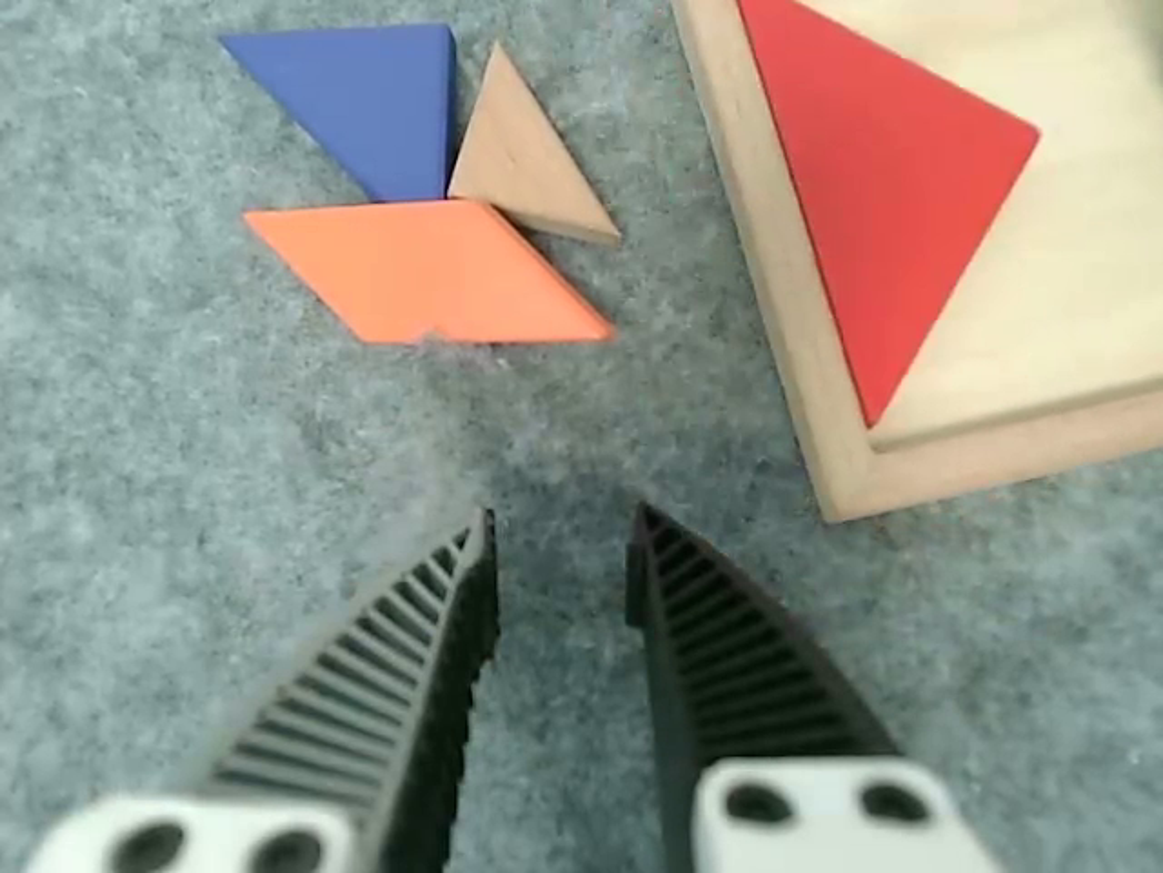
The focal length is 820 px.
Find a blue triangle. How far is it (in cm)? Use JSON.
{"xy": [366, 82], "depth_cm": 15.5}
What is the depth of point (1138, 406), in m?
0.137
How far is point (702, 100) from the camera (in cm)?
15.9
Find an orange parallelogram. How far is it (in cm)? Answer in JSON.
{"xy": [427, 273], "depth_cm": 14.5}
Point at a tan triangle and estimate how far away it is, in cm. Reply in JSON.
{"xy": [518, 168], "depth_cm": 15.1}
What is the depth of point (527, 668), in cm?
13.9
